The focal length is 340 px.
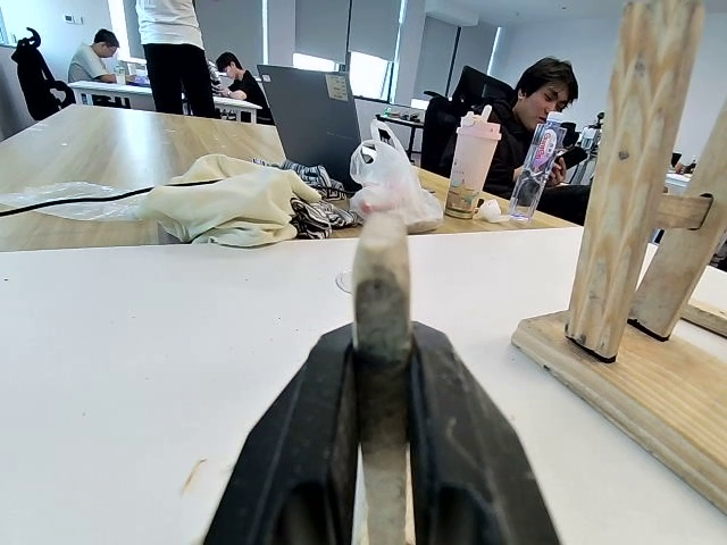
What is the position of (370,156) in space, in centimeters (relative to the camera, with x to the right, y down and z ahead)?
(-0.5, -24.5, 59.2)

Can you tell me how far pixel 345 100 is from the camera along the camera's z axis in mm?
631

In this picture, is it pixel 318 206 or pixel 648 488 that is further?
pixel 318 206

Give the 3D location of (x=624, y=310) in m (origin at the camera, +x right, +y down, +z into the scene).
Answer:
(0.170, 0.008, 0.234)

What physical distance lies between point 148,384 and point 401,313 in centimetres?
20.7

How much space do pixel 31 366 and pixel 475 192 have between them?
708 mm

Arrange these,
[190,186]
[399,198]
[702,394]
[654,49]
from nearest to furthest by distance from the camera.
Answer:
[654,49] → [702,394] → [190,186] → [399,198]

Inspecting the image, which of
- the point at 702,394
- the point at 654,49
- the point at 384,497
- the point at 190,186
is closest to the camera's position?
the point at 384,497

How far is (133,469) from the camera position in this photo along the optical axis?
16.7 cm

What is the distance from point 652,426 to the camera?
0.218 m

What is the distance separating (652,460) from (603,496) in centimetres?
5.6

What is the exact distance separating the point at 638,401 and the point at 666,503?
6.0 cm

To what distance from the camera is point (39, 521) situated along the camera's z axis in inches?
5.57

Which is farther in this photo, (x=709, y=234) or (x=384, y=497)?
(x=709, y=234)

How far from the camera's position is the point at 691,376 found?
262 mm

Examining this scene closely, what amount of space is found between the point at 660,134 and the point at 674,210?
83mm

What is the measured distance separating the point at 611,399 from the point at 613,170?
15.2 cm

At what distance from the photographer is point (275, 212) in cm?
41.0

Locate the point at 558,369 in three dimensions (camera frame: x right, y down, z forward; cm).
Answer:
(14.4, 5.6, 26.9)

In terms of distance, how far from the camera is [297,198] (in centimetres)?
46.0

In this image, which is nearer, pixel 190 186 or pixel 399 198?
pixel 190 186

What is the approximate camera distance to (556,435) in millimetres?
224

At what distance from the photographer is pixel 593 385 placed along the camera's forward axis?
0.248 meters
